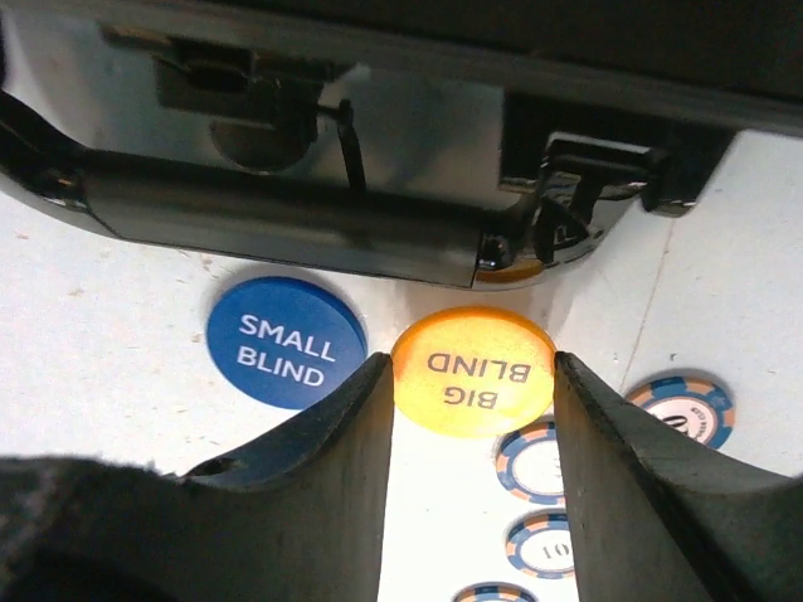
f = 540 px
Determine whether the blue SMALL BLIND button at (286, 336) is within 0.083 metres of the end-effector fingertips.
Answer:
Yes
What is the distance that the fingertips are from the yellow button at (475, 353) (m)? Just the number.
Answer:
0.008
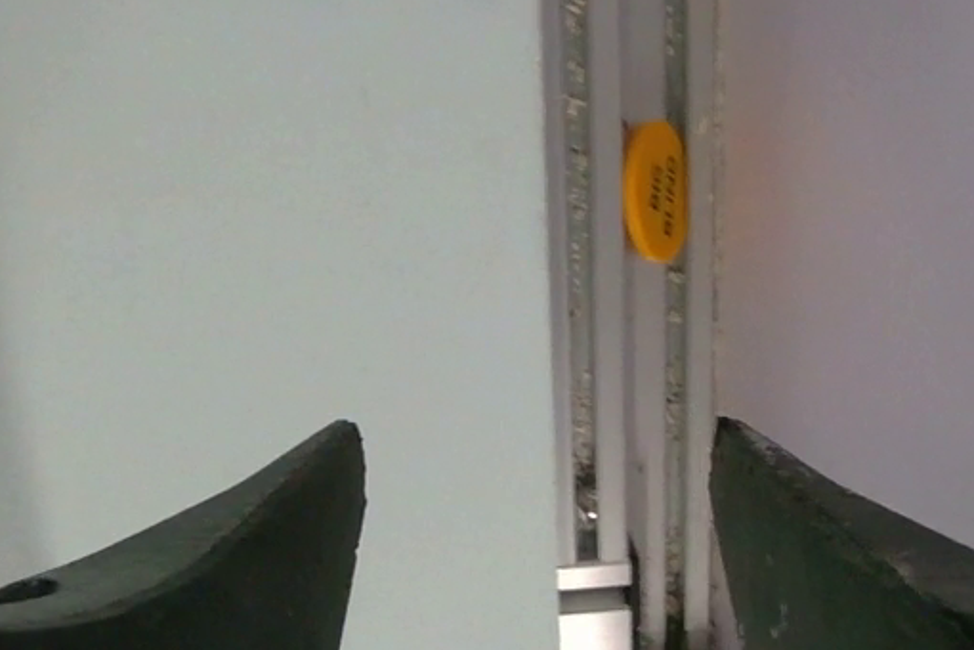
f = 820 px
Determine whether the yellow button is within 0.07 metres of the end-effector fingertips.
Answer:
No
